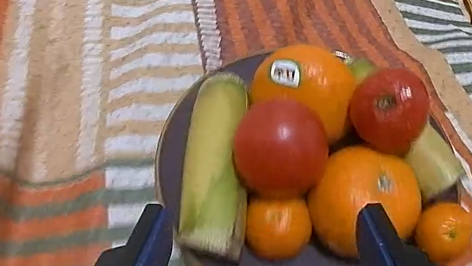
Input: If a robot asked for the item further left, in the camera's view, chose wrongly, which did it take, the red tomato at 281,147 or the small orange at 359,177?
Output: The small orange
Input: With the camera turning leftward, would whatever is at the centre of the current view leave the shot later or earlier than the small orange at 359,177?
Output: Later
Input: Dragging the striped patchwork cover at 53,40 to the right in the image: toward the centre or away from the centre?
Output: Toward the centre
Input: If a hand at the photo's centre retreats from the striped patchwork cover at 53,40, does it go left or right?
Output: Right
